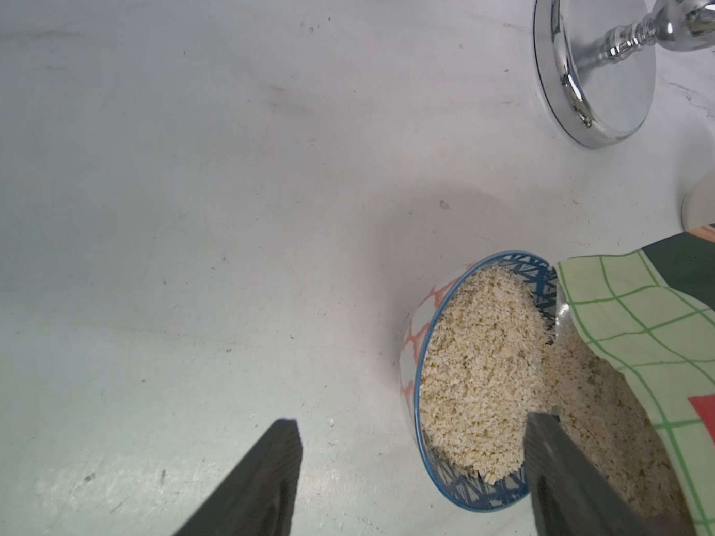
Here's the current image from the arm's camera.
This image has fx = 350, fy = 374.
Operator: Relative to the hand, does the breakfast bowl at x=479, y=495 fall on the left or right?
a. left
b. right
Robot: b
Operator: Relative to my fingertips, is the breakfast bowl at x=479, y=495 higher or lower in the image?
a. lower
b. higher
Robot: a
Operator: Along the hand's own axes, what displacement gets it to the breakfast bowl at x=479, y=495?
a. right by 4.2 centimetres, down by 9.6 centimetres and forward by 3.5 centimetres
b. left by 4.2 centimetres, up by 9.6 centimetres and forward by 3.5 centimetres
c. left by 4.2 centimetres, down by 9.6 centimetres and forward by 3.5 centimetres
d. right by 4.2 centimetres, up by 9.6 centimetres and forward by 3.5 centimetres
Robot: a
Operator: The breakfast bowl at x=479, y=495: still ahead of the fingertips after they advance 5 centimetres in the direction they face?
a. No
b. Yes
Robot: a
